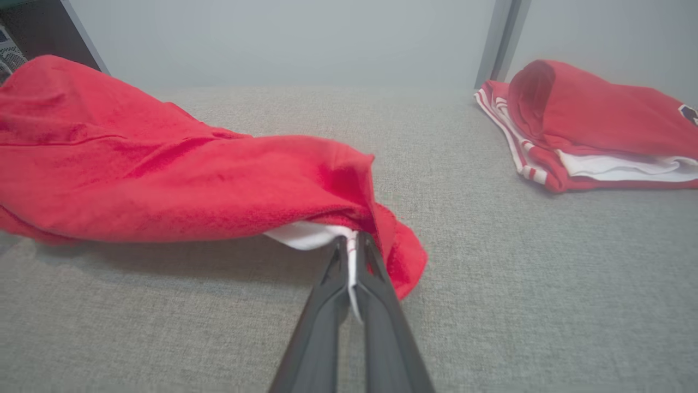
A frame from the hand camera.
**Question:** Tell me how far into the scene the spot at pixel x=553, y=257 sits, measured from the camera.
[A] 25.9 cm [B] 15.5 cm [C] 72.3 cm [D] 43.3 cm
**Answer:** [B] 15.5 cm

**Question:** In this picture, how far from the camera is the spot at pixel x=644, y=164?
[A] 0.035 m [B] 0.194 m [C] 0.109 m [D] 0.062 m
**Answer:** [B] 0.194 m

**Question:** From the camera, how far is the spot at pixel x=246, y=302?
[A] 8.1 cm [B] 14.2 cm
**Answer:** [B] 14.2 cm

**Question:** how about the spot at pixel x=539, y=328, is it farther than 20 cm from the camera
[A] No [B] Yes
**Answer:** [A] No

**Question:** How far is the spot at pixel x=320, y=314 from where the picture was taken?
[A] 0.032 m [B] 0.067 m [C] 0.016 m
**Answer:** [B] 0.067 m

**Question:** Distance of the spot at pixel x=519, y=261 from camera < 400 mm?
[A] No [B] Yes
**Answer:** [B] Yes

